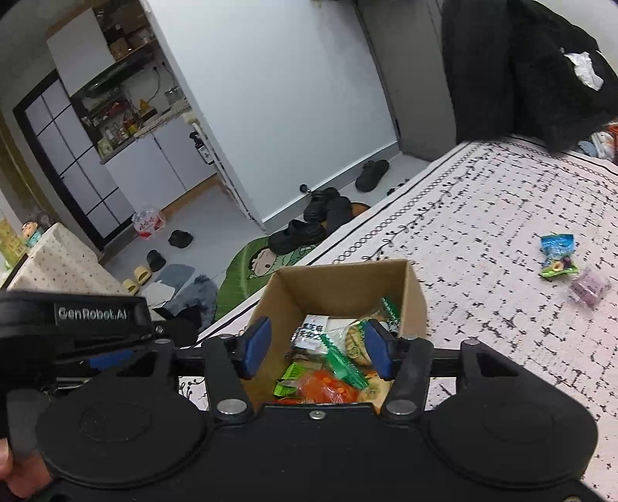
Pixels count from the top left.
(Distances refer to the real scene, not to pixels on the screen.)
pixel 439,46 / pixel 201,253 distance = 156 cm
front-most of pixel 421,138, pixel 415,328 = pixel 415,328
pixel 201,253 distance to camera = 152 cm
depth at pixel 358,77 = 125 cm
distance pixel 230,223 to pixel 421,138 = 117 cm
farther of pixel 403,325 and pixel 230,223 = pixel 230,223
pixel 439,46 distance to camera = 87 cm
